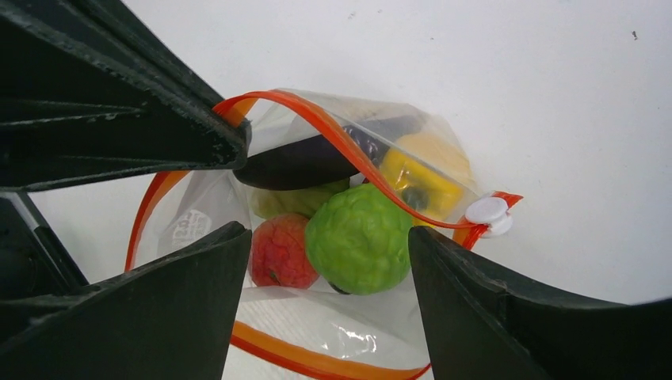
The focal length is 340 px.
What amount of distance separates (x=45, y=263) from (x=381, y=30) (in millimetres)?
462

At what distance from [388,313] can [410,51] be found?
0.967 feet

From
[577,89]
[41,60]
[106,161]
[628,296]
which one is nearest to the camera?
[41,60]

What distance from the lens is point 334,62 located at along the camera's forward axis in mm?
410

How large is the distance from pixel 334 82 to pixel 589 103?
0.282m

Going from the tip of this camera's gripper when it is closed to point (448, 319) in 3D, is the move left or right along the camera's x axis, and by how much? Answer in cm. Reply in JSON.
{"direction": "right", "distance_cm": 3.6}

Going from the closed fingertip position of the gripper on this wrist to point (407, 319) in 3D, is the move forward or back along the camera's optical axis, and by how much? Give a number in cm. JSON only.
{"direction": "forward", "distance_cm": 16.9}

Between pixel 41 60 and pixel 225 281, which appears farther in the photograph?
pixel 225 281

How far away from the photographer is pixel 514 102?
1.232 feet

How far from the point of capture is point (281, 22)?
17.03 inches

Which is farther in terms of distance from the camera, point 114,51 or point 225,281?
point 225,281

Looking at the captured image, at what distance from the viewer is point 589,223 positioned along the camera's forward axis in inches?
13.15

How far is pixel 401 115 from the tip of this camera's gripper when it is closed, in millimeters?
259

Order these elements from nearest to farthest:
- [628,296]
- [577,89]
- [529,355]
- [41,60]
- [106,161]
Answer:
[529,355] → [41,60] → [106,161] → [628,296] → [577,89]

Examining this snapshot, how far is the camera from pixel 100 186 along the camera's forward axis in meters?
0.391

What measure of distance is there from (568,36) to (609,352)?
46.2 centimetres

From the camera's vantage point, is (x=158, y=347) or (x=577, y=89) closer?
(x=158, y=347)

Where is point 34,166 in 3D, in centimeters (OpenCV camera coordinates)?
(-9.6, -0.7, 10.9)

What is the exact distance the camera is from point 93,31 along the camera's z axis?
0.094 meters

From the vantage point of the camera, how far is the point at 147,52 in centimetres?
10.6

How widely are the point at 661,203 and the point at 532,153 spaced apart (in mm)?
127

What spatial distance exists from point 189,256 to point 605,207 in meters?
0.394

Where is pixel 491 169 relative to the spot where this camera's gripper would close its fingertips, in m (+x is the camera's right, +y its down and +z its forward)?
(0.169, -0.038, 0.208)

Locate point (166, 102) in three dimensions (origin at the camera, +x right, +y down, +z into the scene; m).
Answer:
(-0.051, -0.026, 0.105)

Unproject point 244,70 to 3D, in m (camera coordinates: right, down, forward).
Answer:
(-0.109, -0.144, 0.417)

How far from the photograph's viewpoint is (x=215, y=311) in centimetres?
10.9

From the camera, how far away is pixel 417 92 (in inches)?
15.32
